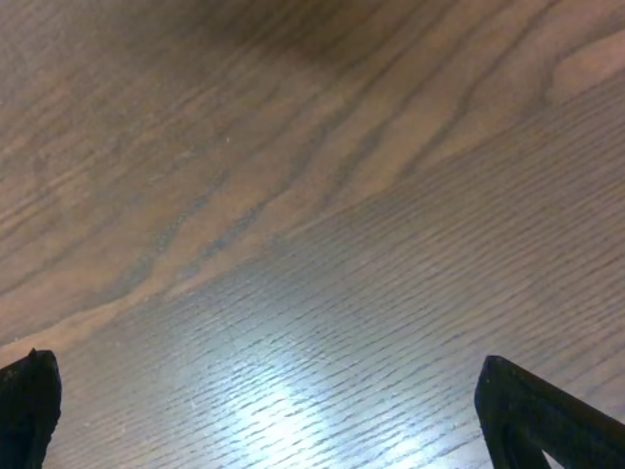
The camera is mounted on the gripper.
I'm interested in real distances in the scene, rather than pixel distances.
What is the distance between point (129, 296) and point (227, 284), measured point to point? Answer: 5.7 centimetres.
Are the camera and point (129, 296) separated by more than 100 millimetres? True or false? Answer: True.
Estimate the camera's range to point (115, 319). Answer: 23.2 centimetres.
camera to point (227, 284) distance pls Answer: 22.9 centimetres.
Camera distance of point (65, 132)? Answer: 21.9 centimetres.
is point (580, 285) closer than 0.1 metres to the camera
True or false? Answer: False.
